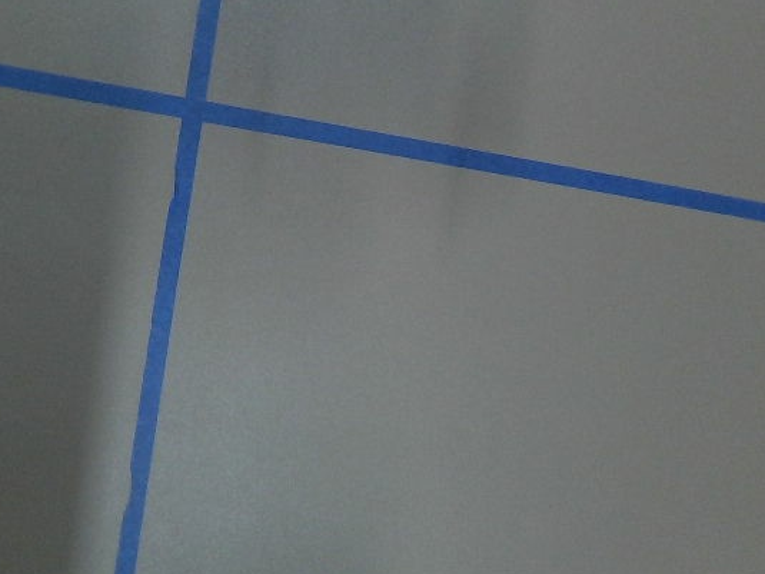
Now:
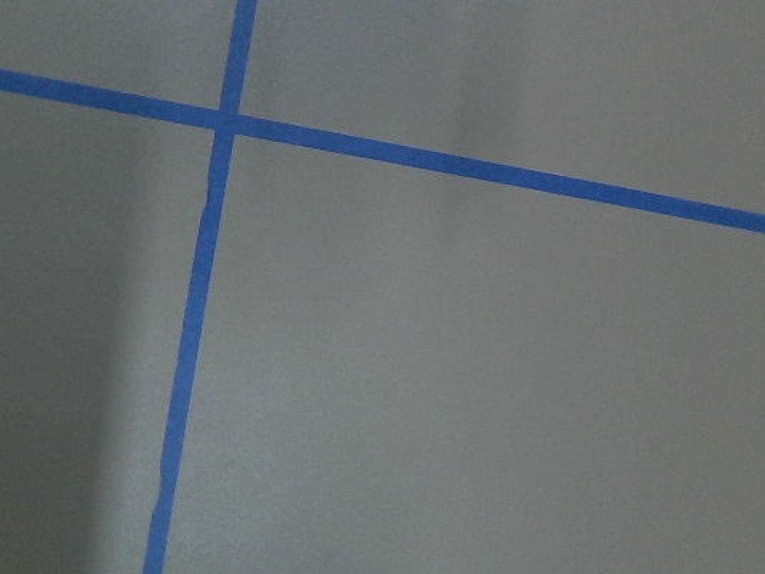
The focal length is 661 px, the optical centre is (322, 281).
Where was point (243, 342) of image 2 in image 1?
[215, 338]
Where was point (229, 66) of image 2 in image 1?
[196, 51]
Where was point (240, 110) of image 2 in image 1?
[209, 97]
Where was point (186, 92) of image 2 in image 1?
[151, 78]
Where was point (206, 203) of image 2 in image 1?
[174, 195]
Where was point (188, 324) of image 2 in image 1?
[157, 320]
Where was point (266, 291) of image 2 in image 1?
[238, 285]
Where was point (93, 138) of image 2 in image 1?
[54, 127]
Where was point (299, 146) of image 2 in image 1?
[270, 134]
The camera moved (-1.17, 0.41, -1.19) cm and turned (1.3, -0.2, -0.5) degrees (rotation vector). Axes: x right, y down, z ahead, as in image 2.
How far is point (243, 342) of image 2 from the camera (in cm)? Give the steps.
Same point in image 1: (215, 338)
Lens distortion: small
With the camera's turn undone = (215, 338) rotated by (-1.3, 0.2, 0.5) degrees = (217, 352)
Parallax in x = 217 - 243 = -26 px
Pixels from centre = 217 - 322 = -105 px
Depth = (focal length × move right - pixels from centre × move ahead) / parallax = (661 × (-1.17) - (-105) × (-1.19)) / (-26) = (-773.37 - 124.95) / (-26) = -898.32 / (-26) = 34.6 cm
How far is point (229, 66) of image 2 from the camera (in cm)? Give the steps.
Same point in image 1: (196, 51)
Lens distortion: small
With the camera's turn undone = (196, 51) rotated by (-1.3, 0.2, 0.5) degrees = (201, 67)
Parallax in x = 201 - 229 = -28 px
Pixels from centre = 201 - 322 = -121 px
Depth = (focal length × move right - pixels from centre × move ahead) / parallax = (661 × (-1.17) - (-121) × (-1.19)) / (-28) = (-773.37 - 143.99) / (-28) = -917.36 / (-28) = 32.8 cm
